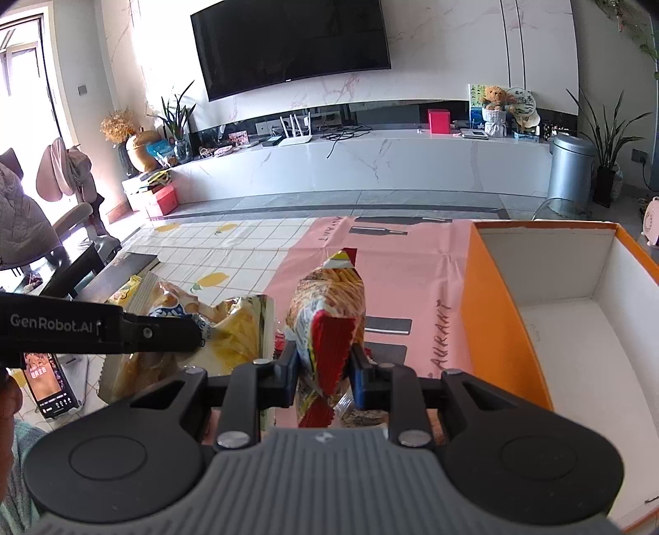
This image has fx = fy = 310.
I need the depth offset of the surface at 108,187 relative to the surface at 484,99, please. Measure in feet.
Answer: approx. 2.5 ft
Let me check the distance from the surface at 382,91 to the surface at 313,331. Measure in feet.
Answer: approx. 6.1 ft
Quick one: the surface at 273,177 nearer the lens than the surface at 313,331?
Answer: no
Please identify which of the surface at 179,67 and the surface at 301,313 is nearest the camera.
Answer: the surface at 301,313
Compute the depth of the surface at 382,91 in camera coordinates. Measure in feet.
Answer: approx. 5.1 ft
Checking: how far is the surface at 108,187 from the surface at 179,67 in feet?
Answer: approx. 4.0 ft
